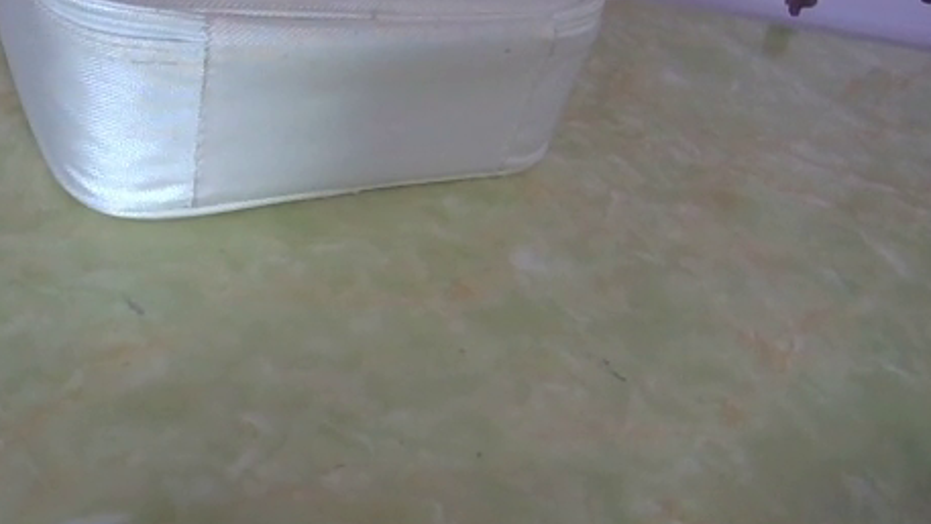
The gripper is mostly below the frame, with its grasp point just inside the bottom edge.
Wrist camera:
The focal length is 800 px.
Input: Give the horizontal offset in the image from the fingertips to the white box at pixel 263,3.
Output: Just about 2 inches left.
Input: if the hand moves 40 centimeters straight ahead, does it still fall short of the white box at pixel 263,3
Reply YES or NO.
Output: NO
